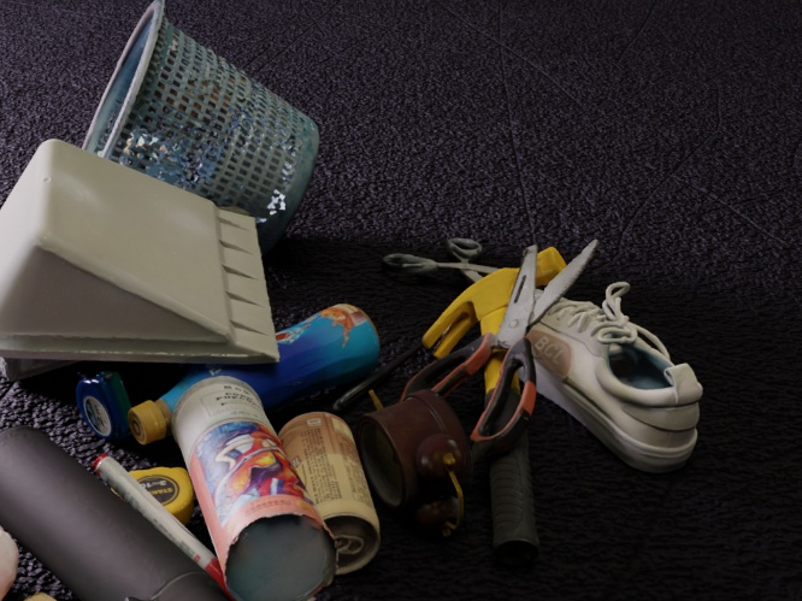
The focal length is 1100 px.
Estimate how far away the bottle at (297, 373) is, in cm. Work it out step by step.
Edges: (132, 437), (375, 328)
Real size across the view ≈ 21.2 cm
Size in pixels = √((375 - 132)² + (437 - 328)²) = 266 px
Depth = focal length · real size / size in pixels = 1100 · 21.2 / 266 = 87.7 cm
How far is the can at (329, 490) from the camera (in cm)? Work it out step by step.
Edges: (306, 412), (368, 563)
Real size across the view ≈ 11.4 cm
Size in pixels = √((368 - 306)² + (563 - 412)²) = 163 px
Depth = focal length · real size / size in pixels = 1100 · 11.4 / 163 = 76.9 cm
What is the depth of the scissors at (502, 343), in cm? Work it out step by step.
Edges: (552, 250), (472, 453)
Real size across the view ≈ 16.8 cm
Size in pixels = √((552 - 472)² + (453 - 250)²) = 218 px
Depth = focal length · real size / size in pixels = 1100 · 16.8 / 218 = 84.8 cm
